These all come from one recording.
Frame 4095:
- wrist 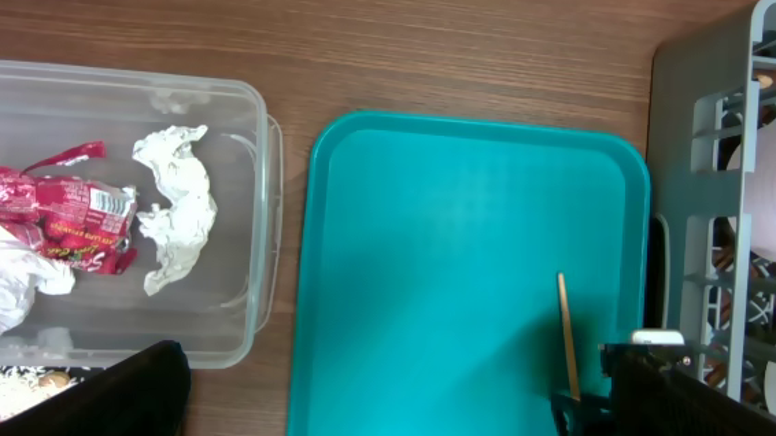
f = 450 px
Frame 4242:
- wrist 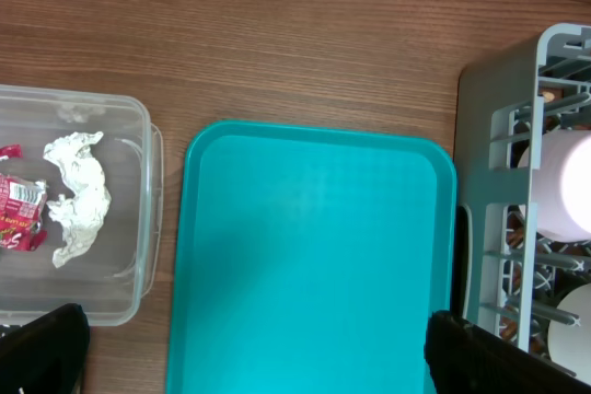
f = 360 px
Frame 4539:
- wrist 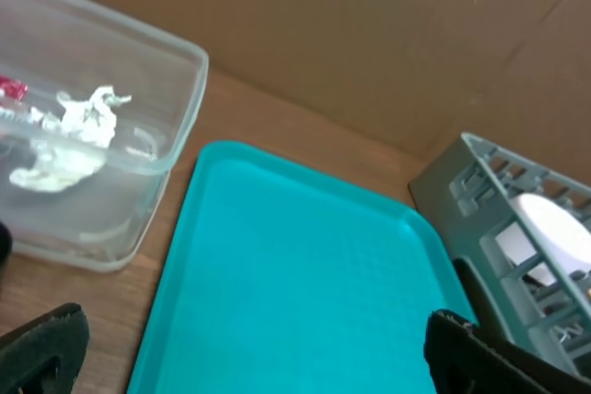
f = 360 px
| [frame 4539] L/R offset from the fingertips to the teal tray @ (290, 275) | 2.8 centimetres right |
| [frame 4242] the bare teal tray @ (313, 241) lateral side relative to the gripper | right |
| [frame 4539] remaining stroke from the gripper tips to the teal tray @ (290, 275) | 18.3 centimetres |
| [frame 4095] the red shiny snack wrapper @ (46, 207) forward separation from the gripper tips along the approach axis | 23.8 centimetres |
